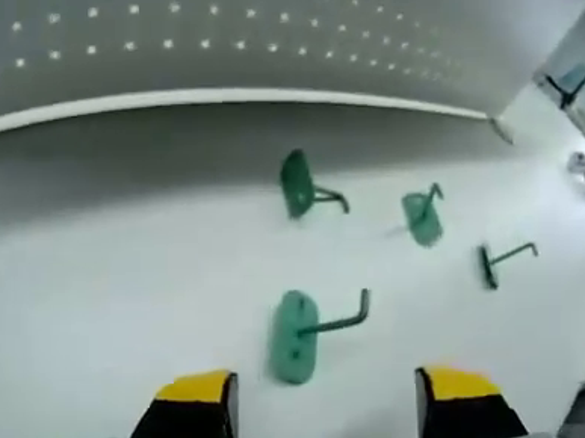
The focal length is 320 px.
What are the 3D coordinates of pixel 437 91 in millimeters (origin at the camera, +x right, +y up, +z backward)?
(172, 155, -337)

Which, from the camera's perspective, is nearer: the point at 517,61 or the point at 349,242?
the point at 349,242

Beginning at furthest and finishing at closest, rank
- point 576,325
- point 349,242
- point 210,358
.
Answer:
1. point 576,325
2. point 349,242
3. point 210,358

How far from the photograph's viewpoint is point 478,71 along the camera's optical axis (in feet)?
1.072

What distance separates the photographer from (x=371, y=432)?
5.09 inches

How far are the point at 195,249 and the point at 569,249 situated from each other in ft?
1.460

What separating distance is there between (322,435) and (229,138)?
0.189 m

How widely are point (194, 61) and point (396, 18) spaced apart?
169mm

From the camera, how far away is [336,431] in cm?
12.6

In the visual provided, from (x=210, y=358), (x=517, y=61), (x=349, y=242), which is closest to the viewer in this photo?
(x=210, y=358)

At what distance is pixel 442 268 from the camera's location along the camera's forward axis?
0.209 m

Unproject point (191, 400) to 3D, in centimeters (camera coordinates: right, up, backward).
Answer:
(-3.2, -5.5, -8.4)

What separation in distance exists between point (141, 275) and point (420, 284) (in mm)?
166

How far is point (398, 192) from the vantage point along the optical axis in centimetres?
24.1

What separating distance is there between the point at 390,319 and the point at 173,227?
0.430 feet

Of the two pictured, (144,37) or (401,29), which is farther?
(401,29)

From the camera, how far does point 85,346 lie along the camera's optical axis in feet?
0.371

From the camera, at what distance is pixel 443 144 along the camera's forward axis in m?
0.321

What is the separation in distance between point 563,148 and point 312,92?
2.720ft

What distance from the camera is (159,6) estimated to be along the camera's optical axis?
0.494 ft

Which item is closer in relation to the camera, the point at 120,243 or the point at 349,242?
the point at 120,243

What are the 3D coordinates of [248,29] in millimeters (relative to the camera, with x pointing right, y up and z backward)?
(-33, 130, -193)

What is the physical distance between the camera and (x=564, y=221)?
0.356 metres
